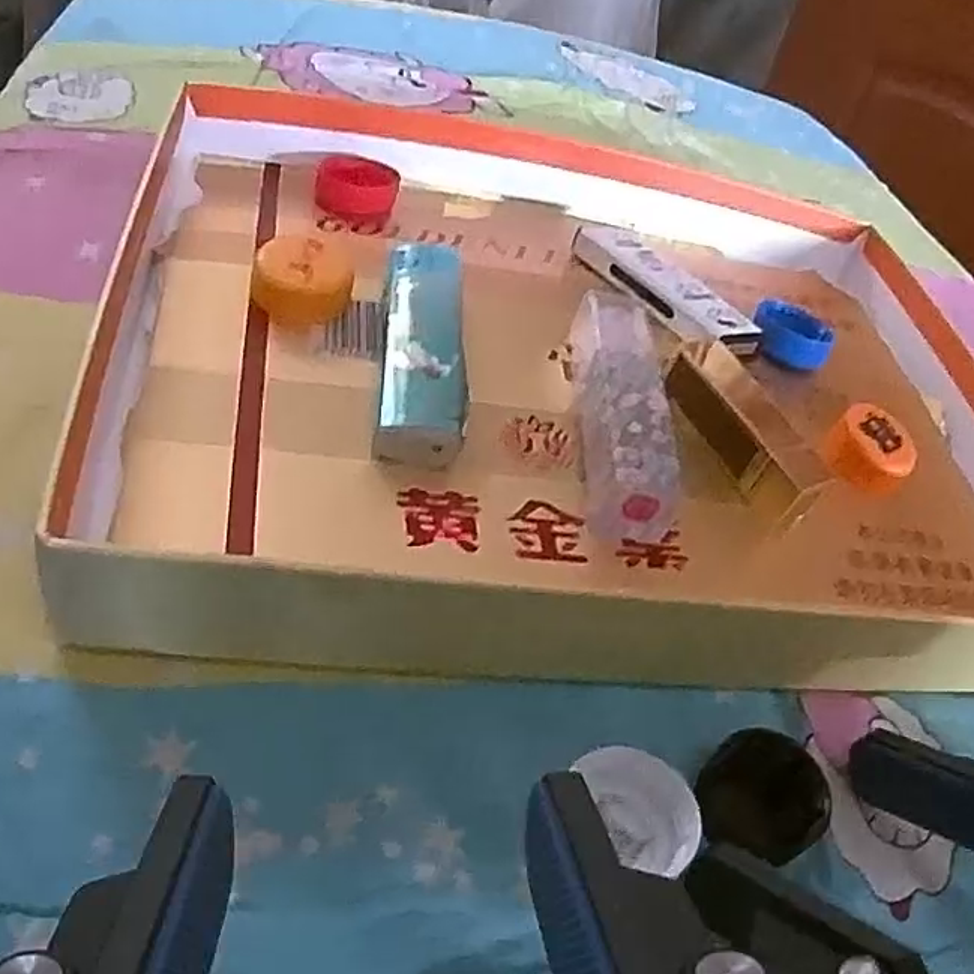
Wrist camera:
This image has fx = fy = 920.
To put the blue cap at <799, 341> where the orange cap at <299, 273> is, should it go right or left in the photo?
A. right
B. left
Answer:
B
Imagine someone sliding the teal lighter over to the blue cap at <799, 341>. Right or left, in the image?
A. right
B. left
Answer:
A
In terms of width, is the orange cap at <299, 273> larger than 50 millimeters?
A. Yes
B. No
Answer:
B
